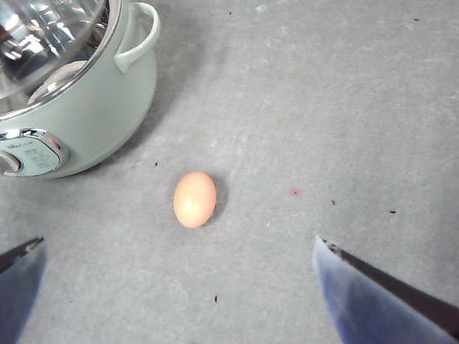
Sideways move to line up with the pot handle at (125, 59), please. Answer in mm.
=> 59 mm left
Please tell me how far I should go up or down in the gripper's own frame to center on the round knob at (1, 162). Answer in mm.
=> 58 mm down
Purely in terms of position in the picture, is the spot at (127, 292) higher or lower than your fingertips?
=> lower
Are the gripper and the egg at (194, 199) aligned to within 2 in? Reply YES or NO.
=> NO
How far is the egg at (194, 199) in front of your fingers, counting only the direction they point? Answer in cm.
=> about 22.8 cm
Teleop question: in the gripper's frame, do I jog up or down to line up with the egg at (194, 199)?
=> down
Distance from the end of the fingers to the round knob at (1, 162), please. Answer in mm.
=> about 312 mm
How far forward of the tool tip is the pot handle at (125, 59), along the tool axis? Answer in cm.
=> about 26.7 cm
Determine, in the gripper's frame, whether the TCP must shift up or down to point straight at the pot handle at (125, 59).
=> up
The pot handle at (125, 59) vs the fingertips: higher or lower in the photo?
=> higher
